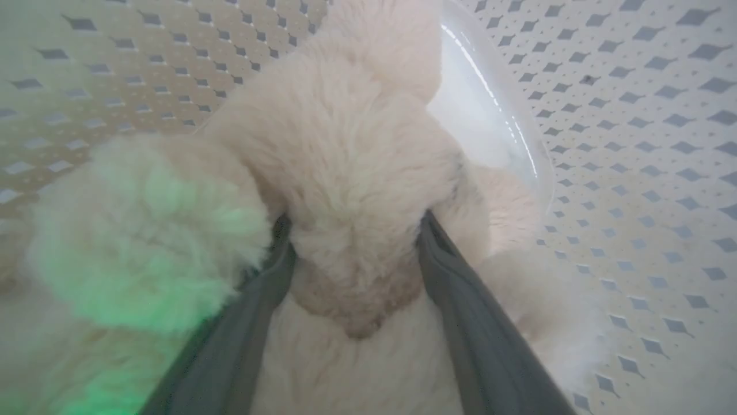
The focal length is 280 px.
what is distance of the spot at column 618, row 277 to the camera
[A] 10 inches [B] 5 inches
[B]
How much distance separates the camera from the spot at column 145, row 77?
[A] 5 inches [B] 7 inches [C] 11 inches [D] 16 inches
[A]
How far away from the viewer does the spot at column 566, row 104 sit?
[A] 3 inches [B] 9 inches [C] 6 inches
[C]
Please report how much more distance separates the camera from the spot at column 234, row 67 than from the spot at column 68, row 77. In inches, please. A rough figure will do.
2 inches
